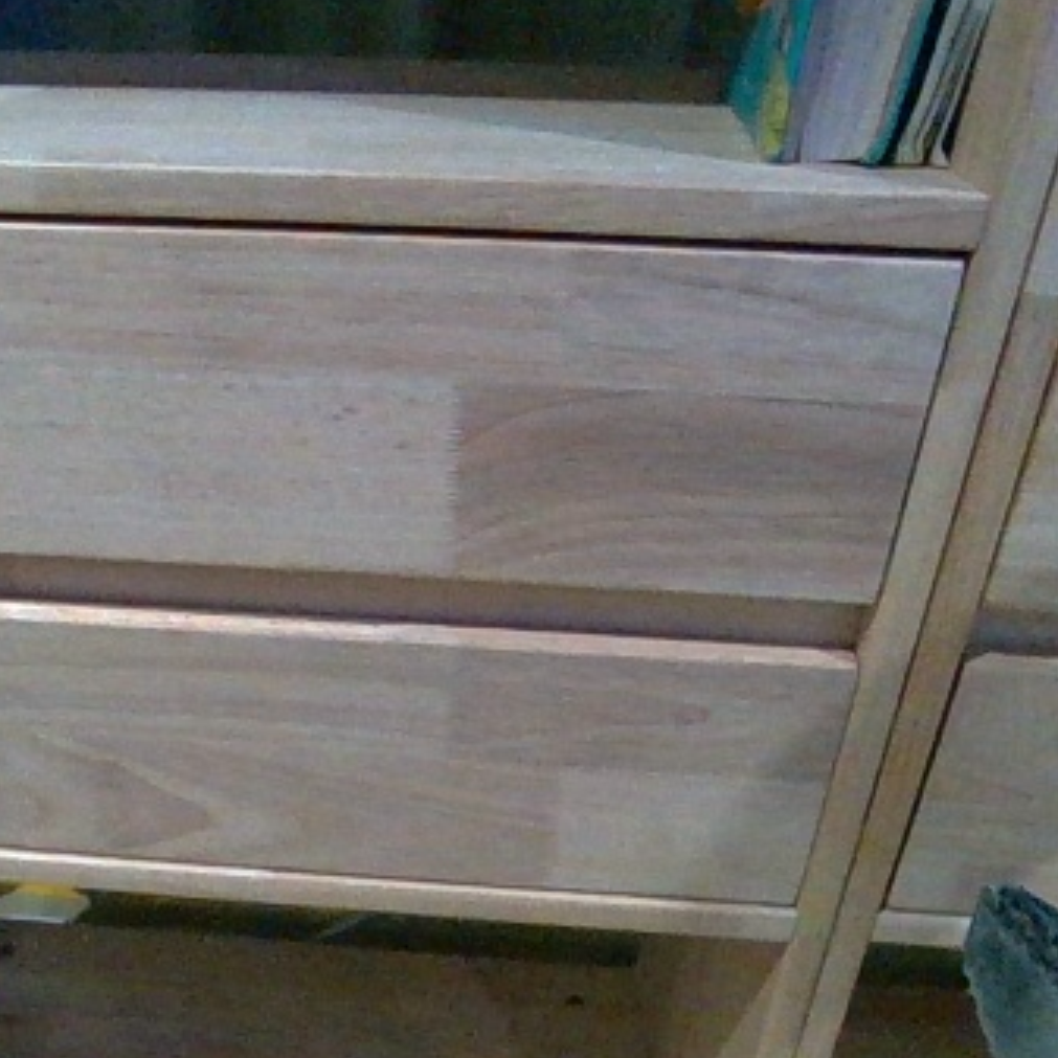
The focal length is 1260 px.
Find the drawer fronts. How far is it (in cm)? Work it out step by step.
Location: (174, 406)
Opposite edges: (171, 558), (189, 229)
Apparent size = sqrt((189 - 171)**2 + (558 - 229)**2) = 329 px
True size ~ 12.5 cm
Depth = focal length * true size / apparent size = 1260 * 12.5 / 329 = 47.9 cm
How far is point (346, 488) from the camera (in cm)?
46.6
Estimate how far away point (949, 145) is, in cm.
42.2
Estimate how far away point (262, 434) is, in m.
0.458
